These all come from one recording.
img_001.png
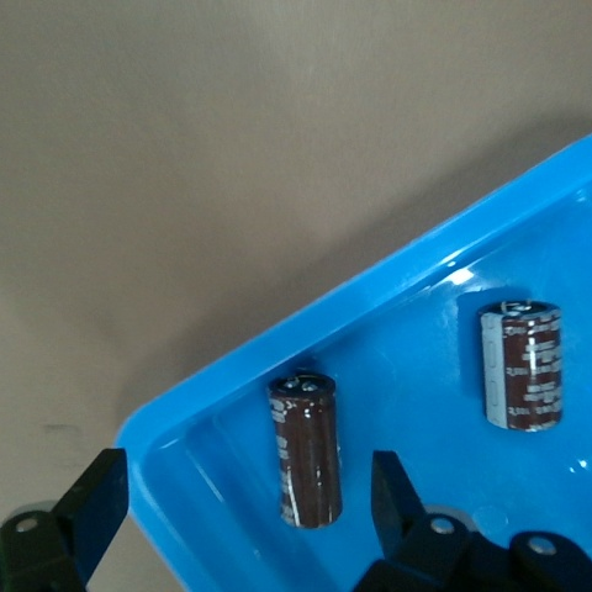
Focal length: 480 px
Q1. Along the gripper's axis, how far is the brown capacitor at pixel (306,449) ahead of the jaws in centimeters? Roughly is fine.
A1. 3 cm

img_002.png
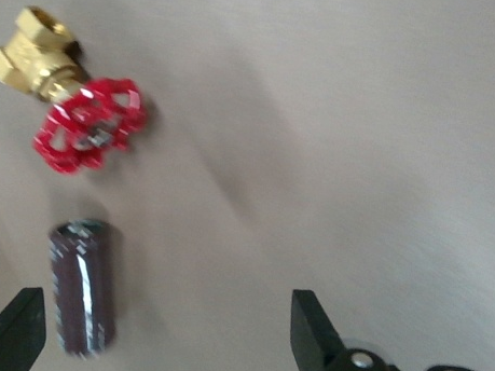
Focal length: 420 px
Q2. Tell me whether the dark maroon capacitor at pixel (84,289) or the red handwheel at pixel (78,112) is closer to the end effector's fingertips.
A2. the dark maroon capacitor

